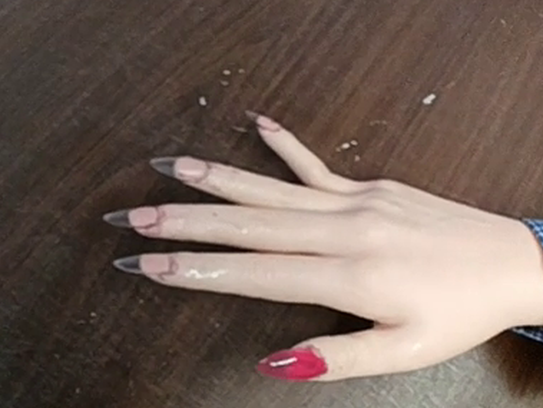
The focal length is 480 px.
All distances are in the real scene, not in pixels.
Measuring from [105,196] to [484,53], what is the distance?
241 mm

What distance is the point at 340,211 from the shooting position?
0.201 metres

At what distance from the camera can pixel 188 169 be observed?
19.0cm

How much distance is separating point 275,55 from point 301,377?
0.559 ft

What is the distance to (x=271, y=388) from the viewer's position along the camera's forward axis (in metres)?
0.201

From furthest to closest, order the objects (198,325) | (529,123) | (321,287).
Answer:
(529,123) → (198,325) → (321,287)

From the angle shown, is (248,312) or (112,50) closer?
(248,312)

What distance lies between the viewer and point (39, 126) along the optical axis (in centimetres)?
22.7

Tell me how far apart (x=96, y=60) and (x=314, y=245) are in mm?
154

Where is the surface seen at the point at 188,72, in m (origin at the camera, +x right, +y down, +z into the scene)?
(-0.043, -0.070, 0.246)

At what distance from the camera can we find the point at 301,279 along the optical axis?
18.4 centimetres

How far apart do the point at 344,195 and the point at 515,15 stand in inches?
8.29

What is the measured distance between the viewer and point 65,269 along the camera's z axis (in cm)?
20.6

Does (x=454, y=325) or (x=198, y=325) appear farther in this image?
(x=198, y=325)

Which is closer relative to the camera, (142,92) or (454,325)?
(454,325)

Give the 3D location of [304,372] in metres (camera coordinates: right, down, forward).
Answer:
(0.012, 0.059, 0.161)

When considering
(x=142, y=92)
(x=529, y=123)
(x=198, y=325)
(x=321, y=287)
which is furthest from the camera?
(x=529, y=123)

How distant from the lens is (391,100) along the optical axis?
256 millimetres

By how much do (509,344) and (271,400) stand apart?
126mm

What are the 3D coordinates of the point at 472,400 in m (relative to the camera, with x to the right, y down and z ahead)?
(0.100, 0.094, 0.210)

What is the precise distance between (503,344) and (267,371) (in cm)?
13.7

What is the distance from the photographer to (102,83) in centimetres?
23.8

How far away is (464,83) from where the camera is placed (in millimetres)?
268
